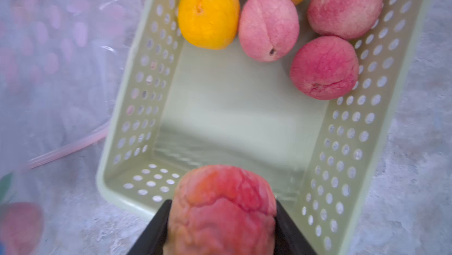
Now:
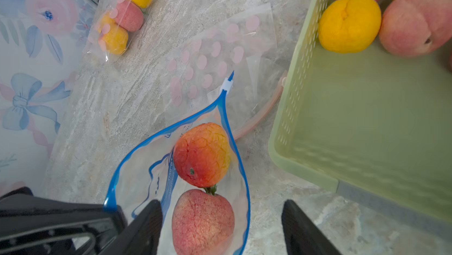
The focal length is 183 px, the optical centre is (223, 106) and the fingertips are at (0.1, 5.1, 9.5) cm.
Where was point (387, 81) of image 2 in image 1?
[242, 84]
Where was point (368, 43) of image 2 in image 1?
[226, 42]
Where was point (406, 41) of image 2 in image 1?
[254, 50]
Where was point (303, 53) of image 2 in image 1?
[149, 53]
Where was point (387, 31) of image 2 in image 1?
[241, 34]
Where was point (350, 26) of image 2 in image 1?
[202, 24]
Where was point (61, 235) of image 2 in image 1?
out of view
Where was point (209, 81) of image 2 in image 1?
[55, 63]
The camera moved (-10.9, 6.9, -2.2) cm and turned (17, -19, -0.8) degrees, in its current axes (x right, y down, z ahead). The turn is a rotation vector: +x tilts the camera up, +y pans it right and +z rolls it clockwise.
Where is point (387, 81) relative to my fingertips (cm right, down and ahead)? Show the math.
In image 1: (242, 84)
Lens distortion: small
Corrected for the turn = (242, 84) rotated by (-17, 19, 0.8) degrees = (309, 141)
Shift in x = 309 - 387 = -78 px
Pixels from centre = 309 - 223 = 86 px
Depth = (focal length * move right - pixels from centre * move ahead) / shift = (183 * (-10.9) - 86 * (-2.2)) / (-78) = (-1994.7 - (-189.2)) / (-78) = -1805.5 / (-78) = 23.1 cm
Right of the camera ~ 20.9 cm
Down from the camera ~ -2.9 cm
From the fingertips = (right, down, depth) - fingertips = (20.9, -2.9, 23.1) - (0.1, 5.1, 9.5) = (20.8, -8.0, 13.6) cm
Is that point where the fingertips would close? no
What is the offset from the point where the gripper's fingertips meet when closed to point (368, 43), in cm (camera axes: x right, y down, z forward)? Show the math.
In image 1: (226, 42)
Lens distortion: small
Corrected for the turn = (226, 42) rotated by (-17, 19, 0.8) degrees = (288, 98)
Shift in x = 288 - 368 = -80 px
Pixels from centre = 288 - 223 = 65 px
Depth = (focal length * move right - pixels from centre * move ahead) / shift = (183 * (-10.9) - 65 * (-2.2)) / (-80) = (-1994.7 - (-143)) / (-80) = -1851.7 / (-80) = 23.1 cm
Right of the camera ~ 18.4 cm
Down from the camera ~ -7.5 cm
From the fingertips = (right, down, depth) - fingertips = (18.4, -7.5, 23.1) - (0.1, 5.1, 9.5) = (18.3, -12.6, 13.6) cm
Is that point where the fingertips would close? no
